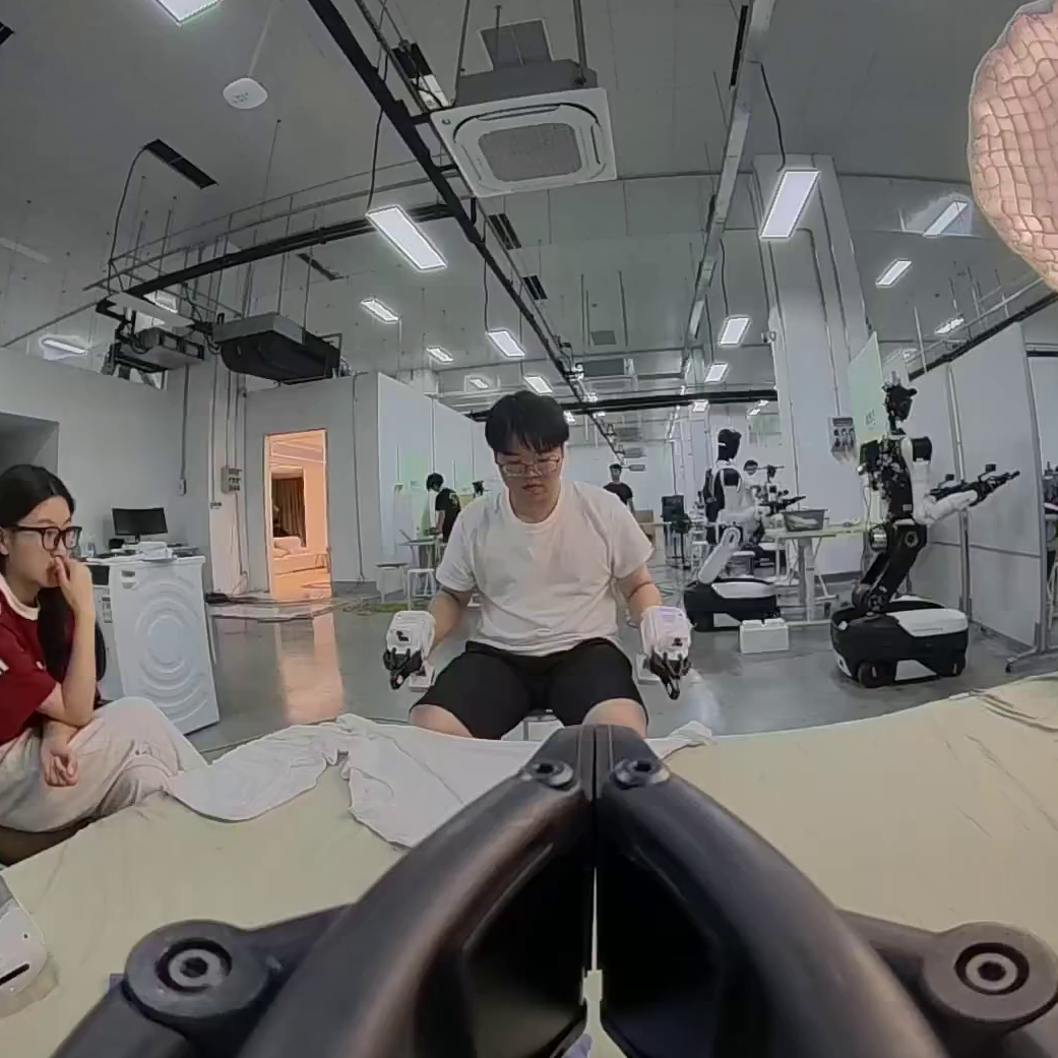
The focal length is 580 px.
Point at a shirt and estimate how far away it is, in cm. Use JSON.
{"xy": [546, 580], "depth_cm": 147.9}
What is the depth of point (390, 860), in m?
0.688
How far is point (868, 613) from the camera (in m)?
2.738
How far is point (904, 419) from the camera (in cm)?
280.4
